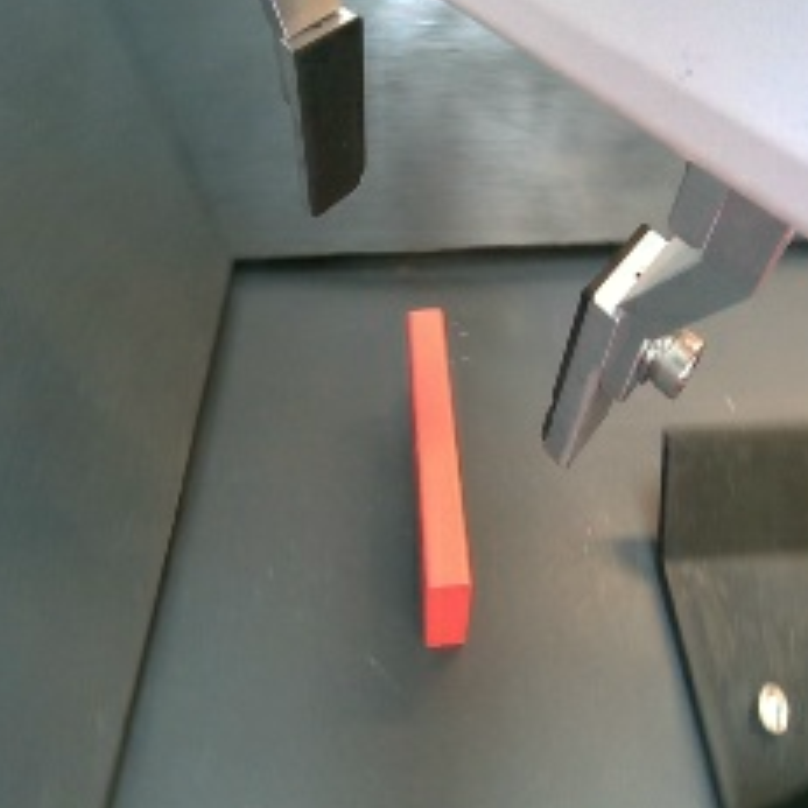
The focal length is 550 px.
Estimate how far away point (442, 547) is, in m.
0.19
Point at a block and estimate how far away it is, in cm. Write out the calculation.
Location: (445, 564)
Edge pixels: (418, 478), (460, 476)
Apparent size = √((460 − 418)² + (478 − 476)²) = 42 px
Real size ≈ 1.5 cm
Depth = focal length × real size / apparent size = 550 × 1.5 / 42 = 19.6 cm
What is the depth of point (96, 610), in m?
0.20
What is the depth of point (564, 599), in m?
0.22
